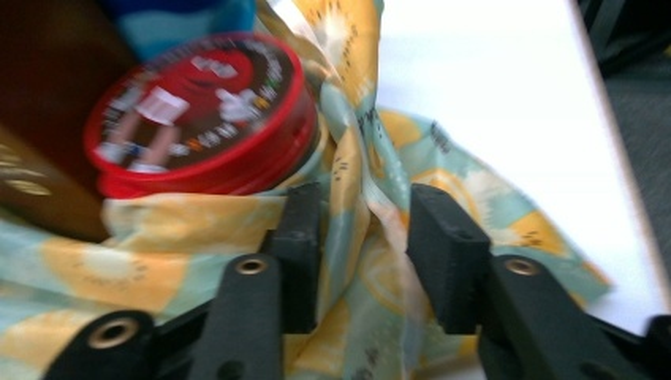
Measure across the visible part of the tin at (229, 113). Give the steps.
True size ≈ 6.9 cm
Edges: (90, 119), (316, 110)
Size in the image = √((316 − 90)² + (119 − 110)²) = 226 px
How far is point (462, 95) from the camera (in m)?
0.196
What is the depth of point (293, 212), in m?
0.077
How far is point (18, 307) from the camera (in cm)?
8.9
